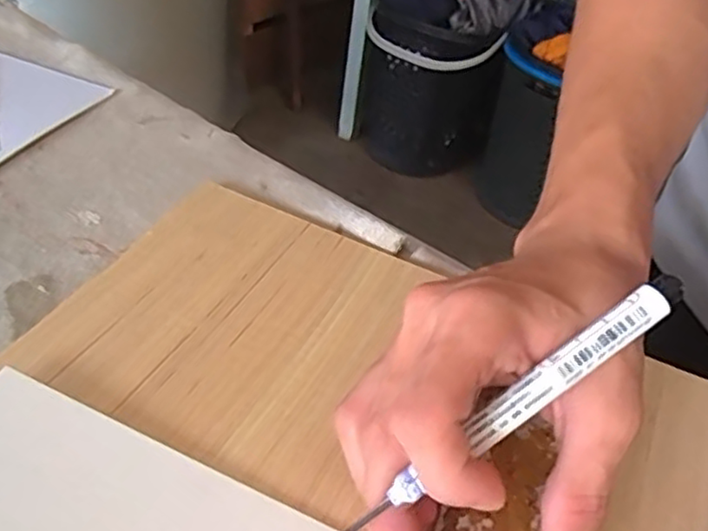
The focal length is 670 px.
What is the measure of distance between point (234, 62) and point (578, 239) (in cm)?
173.9

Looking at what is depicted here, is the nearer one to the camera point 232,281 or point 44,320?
point 44,320

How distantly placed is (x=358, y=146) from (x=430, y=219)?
31.1 centimetres

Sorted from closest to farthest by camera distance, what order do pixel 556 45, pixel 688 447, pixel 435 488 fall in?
1. pixel 435 488
2. pixel 688 447
3. pixel 556 45

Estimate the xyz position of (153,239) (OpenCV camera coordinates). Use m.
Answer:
(-0.099, -0.013, 0.326)

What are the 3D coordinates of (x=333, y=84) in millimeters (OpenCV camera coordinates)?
(-66, -581, 2115)

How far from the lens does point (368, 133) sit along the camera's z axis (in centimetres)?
190.6

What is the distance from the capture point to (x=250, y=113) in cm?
193.3

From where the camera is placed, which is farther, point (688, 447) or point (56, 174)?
point (56, 174)

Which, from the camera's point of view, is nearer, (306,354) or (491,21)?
(306,354)

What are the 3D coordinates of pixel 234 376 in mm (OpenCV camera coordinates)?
(-49, 45, 271)

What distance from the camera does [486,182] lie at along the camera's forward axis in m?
1.716

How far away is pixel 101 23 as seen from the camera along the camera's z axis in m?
1.371

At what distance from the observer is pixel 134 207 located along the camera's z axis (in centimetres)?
34.6

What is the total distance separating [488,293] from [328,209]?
6.53 inches

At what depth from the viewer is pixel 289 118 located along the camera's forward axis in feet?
6.659

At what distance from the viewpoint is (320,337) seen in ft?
0.958

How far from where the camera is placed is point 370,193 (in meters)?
1.846

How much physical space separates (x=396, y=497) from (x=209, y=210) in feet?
0.643

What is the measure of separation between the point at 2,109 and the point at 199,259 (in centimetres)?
18.2

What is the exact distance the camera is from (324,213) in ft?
1.177

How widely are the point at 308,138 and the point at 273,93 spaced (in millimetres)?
175

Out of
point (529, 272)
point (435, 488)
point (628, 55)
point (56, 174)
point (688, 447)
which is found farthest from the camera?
point (56, 174)
